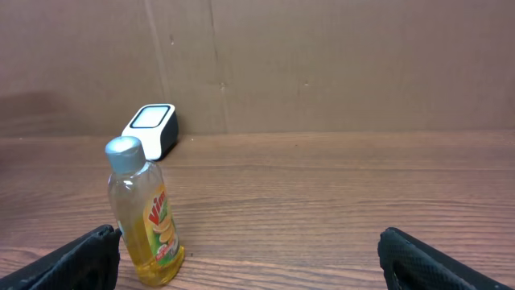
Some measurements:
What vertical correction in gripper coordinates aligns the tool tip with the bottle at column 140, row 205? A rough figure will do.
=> 9 cm down
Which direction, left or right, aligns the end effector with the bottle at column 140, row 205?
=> left
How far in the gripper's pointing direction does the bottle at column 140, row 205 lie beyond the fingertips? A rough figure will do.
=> around 13 cm
